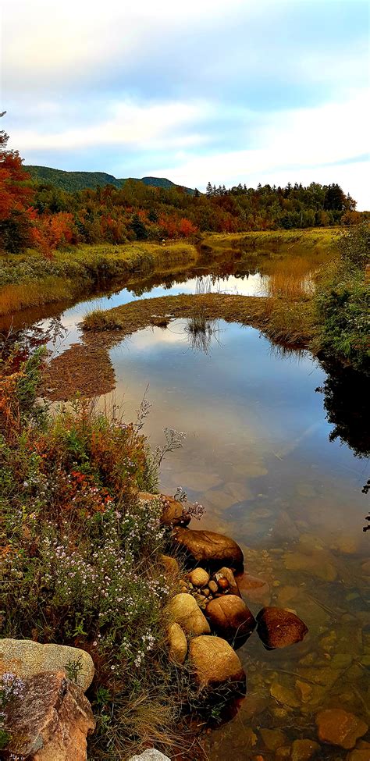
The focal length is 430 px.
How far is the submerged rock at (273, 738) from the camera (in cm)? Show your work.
Endpoints: (261, 739), (286, 739)
True size ≈ 19.9 cm
Size in the image = 286 - 261 = 25 px
Distance from the camera = focal length * true size / size in the image = 430 * 19.9 / 25 = 342.3 cm
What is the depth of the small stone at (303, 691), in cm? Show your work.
Endpoints: (296, 679), (306, 701)
True size ≈ 21.1 cm
Size in the image = sqrt((306 - 296)^2 + (701 - 679)^2) = 24 px
Distance from the camera = focal length * true size / size in the image = 430 * 21.1 / 24 = 378.0 cm
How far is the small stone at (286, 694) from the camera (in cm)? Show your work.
Endpoints: (269, 690), (300, 703)
True size ≈ 28.9 cm
Size in the image = sqrt((300 - 269)^2 + (703 - 690)^2) = 34 px
Distance from the camera = focal length * true size / size in the image = 430 * 28.9 / 34 = 365.5 cm
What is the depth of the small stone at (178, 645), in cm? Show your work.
Endpoints: (174, 622), (180, 663)
True size ≈ 37.3 cm
Size in the image = sqrt((180 - 174)^2 + (663 - 622)^2) = 41 px
Distance from the camera = focal length * true size / size in the image = 430 * 37.3 / 41 = 391.2 cm
